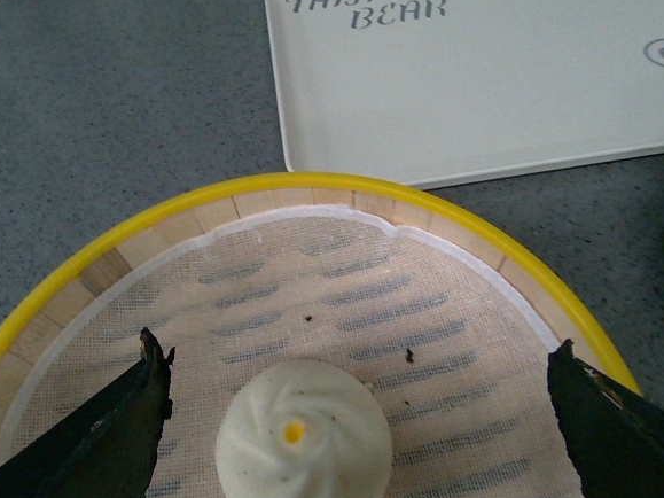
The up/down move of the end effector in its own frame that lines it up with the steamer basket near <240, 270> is 0.033m down.
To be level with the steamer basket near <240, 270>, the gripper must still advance 0.101m.
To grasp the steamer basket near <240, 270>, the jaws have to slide left.
